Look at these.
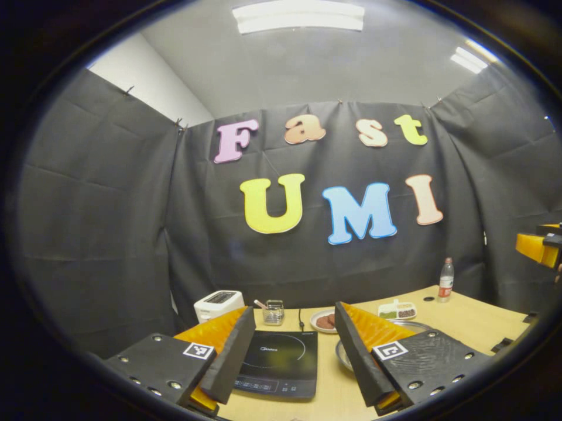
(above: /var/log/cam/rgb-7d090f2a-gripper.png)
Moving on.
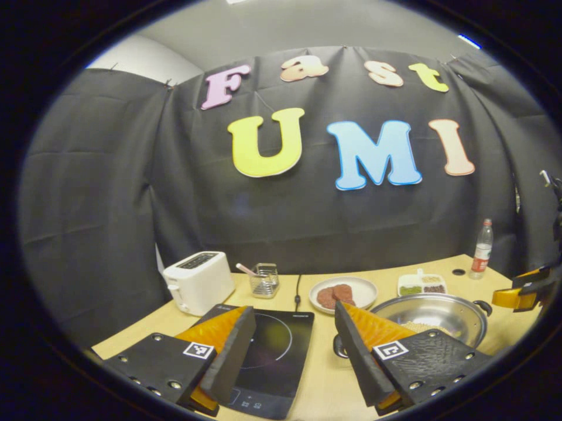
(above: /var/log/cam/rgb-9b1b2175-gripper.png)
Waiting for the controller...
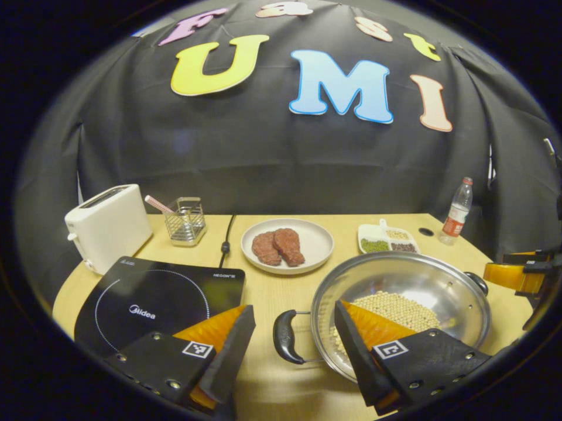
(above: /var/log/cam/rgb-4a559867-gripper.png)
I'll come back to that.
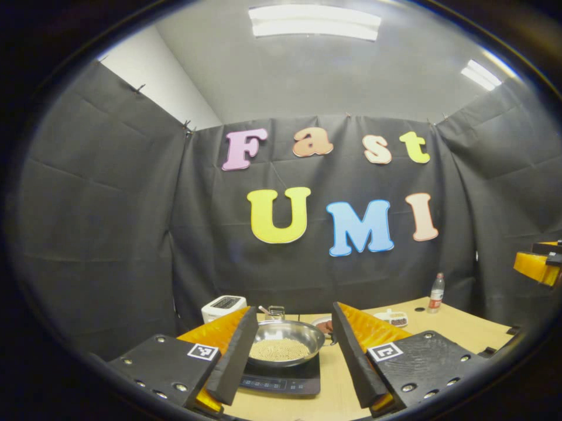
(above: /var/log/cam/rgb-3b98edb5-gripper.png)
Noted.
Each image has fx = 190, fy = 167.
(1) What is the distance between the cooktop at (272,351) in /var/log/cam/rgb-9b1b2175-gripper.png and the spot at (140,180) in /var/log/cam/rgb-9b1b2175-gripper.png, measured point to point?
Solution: Around 107.1 cm.
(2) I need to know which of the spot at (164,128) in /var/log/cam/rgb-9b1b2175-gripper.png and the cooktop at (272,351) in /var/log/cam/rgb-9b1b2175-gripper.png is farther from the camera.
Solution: The spot at (164,128) in /var/log/cam/rgb-9b1b2175-gripper.png.
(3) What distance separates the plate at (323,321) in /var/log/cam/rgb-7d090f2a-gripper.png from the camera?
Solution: Around 65.4 cm.
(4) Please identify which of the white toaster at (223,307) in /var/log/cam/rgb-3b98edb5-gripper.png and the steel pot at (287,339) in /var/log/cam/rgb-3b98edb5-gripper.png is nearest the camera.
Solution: The steel pot.
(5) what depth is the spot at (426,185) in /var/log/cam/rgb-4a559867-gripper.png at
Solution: Around 61.8 cm.
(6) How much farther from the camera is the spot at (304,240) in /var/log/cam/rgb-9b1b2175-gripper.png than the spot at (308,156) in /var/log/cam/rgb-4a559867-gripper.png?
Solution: 17.4 cm.
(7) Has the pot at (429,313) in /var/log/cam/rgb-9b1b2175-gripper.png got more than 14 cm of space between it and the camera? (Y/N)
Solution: Y.
